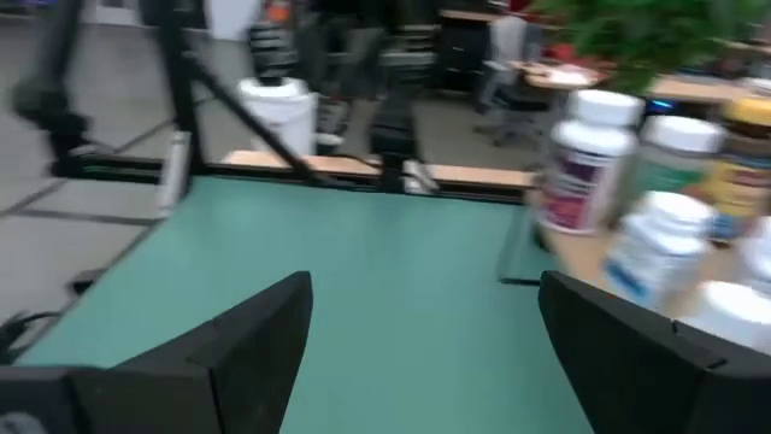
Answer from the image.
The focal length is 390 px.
Operator: As pictured, are the gripper fingers to the left or the right of the white cap located at (681,133)?
Robot: left
Operator: Considering only vertical motion in the image, which direction moves the gripper away from the yellow cap located at (748,110)?
Robot: down
Operator: In this photo, is the gripper on the left or the right side of the yellow cap located at (748,110)?
Robot: left
